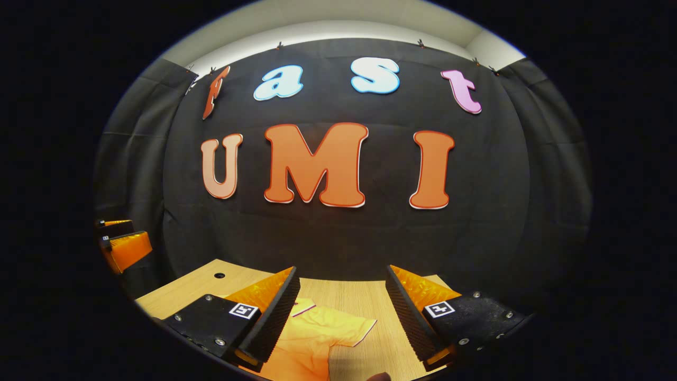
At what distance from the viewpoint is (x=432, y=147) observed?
51.8cm

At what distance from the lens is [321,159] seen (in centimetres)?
54.3

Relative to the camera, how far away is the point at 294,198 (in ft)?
1.87

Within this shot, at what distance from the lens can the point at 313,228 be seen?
588 mm

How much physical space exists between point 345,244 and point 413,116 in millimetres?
590

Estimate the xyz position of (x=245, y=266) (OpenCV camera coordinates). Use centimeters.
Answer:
(-45.0, 39.0, 65.1)

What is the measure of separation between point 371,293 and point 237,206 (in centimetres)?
64.2

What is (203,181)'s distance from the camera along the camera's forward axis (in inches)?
22.79

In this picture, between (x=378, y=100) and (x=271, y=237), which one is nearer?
(x=378, y=100)

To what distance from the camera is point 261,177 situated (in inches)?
22.46

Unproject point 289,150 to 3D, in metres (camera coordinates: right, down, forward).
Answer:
(-0.173, -0.172, 0.546)

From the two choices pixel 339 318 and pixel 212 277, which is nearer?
pixel 339 318

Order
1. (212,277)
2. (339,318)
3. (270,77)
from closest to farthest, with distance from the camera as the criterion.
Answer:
(339,318)
(212,277)
(270,77)

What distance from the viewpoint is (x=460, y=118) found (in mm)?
502

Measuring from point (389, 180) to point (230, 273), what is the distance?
783 millimetres

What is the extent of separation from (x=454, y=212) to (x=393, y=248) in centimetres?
28.4

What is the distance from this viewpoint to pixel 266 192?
56.9 centimetres
